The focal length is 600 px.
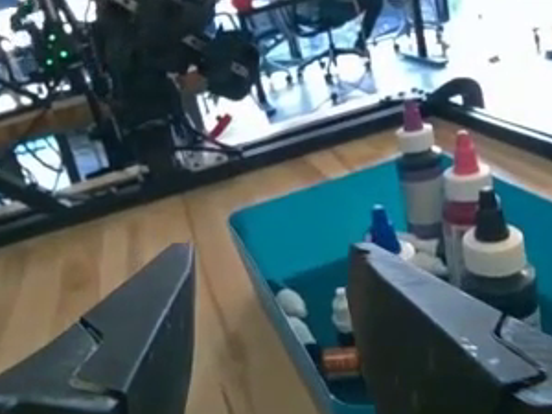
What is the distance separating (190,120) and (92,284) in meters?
0.268

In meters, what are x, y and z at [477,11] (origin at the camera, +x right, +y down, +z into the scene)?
(1.331, -1.298, 4.001)

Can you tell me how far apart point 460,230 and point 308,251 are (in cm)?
15.4

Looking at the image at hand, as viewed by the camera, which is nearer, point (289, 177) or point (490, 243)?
point (490, 243)

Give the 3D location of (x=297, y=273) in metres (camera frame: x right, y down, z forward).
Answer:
(0.016, 0.054, 0.496)

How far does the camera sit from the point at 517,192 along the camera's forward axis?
0.404m

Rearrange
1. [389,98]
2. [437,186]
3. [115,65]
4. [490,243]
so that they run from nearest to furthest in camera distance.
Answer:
1. [490,243]
2. [437,186]
3. [115,65]
4. [389,98]

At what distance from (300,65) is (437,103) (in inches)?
122.44

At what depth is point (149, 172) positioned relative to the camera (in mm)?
748

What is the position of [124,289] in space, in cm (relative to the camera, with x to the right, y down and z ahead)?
(-2.1, 1.2, 8.3)

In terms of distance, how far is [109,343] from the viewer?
6.8cm

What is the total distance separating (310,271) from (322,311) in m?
0.062

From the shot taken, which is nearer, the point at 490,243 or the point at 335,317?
the point at 490,243

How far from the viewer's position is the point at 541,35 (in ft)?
12.427

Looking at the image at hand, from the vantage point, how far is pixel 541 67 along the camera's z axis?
12.295 ft

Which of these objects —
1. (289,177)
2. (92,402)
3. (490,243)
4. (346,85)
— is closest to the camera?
(92,402)

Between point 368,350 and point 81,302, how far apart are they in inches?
19.09

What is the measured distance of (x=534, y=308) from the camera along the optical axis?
0.978 feet

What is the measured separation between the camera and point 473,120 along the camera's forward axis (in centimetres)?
73.3

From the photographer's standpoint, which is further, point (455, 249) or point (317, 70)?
point (317, 70)

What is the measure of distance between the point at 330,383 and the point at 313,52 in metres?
3.693

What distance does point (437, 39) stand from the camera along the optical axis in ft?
13.316

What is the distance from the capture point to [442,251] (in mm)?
467
